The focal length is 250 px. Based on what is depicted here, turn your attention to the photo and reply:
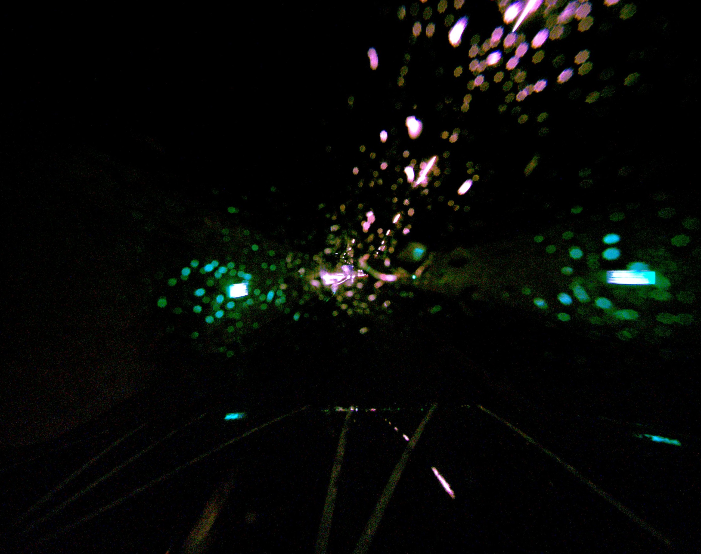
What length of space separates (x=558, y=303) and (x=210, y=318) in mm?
9966

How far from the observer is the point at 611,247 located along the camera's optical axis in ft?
20.5

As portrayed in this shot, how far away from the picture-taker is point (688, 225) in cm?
476

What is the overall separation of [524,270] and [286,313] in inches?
387

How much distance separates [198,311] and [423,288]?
23.6 metres

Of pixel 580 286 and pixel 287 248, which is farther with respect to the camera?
pixel 287 248

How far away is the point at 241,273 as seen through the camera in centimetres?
649

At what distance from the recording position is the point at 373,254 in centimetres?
3839

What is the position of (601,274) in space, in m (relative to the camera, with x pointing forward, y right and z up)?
(6.52, 6.62, 0.05)

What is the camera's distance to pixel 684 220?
4836 millimetres

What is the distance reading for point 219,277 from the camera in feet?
18.6

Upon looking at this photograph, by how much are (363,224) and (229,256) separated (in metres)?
11.4

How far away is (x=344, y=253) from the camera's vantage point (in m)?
37.3

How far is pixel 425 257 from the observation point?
996 inches

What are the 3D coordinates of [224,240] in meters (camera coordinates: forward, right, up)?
(5.67, -2.89, 0.84)

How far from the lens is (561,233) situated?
7.82 meters

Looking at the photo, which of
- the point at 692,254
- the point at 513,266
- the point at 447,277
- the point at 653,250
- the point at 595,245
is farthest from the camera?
the point at 447,277

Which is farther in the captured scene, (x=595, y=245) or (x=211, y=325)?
(x=595, y=245)

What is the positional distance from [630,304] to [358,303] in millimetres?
11448

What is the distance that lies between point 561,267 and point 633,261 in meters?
2.08

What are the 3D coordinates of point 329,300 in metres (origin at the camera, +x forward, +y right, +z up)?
(17.26, -1.49, -1.66)

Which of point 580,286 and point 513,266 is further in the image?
point 513,266

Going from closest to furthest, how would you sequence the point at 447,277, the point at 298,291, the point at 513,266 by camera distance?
the point at 513,266, the point at 298,291, the point at 447,277
